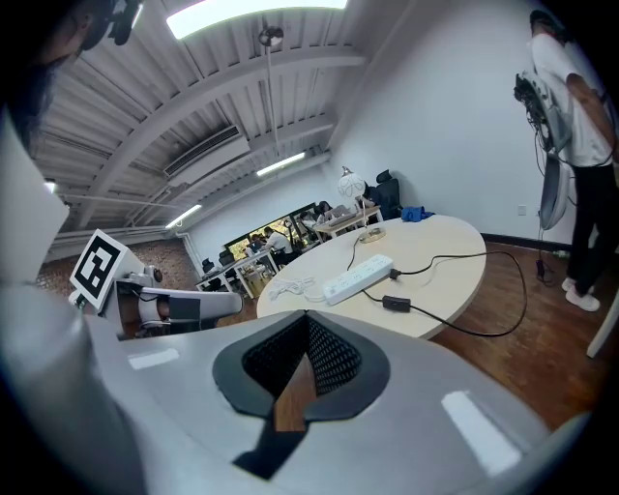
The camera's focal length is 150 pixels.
Quick one: depth of point 268,173 in m? Roughly is fine.
Answer: 3.5 m
I'd like the distance from the camera to point 302,201. Measure in m. Roughly is fine.
Answer: 3.9 m
For point 420,273 and point 198,179, which is farther from the camera?
Answer: point 198,179
